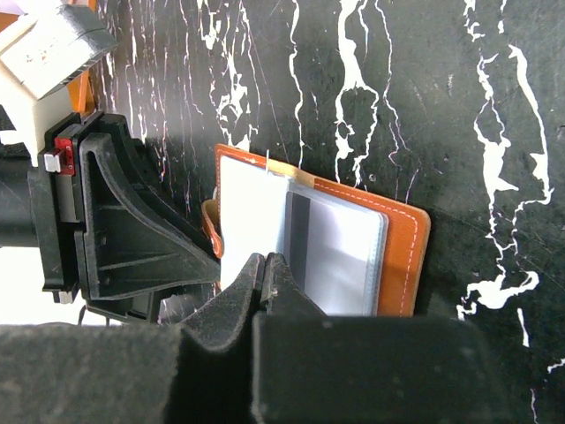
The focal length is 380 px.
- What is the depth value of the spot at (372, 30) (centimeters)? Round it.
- About 14cm
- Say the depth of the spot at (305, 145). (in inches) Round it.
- About 7in
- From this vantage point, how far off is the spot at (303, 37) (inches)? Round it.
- About 7in
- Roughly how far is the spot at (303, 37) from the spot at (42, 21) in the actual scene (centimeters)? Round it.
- About 12cm
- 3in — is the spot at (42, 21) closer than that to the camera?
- No
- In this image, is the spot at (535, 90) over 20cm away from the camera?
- No
